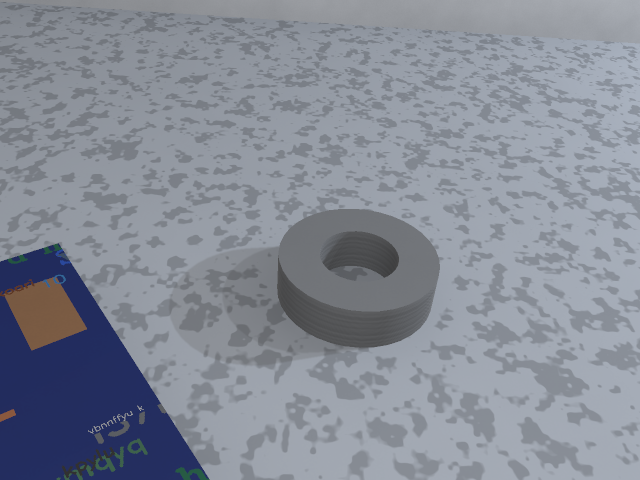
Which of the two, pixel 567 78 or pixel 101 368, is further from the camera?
pixel 567 78

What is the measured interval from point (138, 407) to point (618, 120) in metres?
0.354

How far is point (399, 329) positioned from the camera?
251 millimetres

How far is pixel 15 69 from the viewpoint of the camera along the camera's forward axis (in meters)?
0.422

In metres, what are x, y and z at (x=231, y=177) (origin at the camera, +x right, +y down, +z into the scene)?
(-0.045, -0.032, 0.340)

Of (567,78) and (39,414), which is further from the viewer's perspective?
(567,78)

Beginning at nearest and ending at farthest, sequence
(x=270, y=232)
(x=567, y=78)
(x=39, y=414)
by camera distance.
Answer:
(x=39, y=414) → (x=270, y=232) → (x=567, y=78)

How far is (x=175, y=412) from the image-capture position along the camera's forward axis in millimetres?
223

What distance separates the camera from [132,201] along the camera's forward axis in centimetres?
31.7

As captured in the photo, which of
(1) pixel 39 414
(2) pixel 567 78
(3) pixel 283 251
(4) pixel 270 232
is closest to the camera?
(1) pixel 39 414

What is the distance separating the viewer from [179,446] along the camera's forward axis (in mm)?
193

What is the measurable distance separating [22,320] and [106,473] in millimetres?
72

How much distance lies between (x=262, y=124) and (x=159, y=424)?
225 mm

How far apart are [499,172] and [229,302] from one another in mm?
176

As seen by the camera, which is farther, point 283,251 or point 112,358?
point 283,251

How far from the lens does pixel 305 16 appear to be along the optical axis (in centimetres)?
52.4

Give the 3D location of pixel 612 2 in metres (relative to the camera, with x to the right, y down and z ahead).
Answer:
(0.229, -0.186, 0.518)

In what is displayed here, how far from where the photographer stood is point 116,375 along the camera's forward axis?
213 millimetres

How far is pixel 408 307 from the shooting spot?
0.246m

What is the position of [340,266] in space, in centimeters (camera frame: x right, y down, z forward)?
(0.9, 1.2, 28.9)

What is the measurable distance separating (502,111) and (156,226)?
0.238 meters

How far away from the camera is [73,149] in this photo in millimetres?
351

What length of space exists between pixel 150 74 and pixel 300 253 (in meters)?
0.225
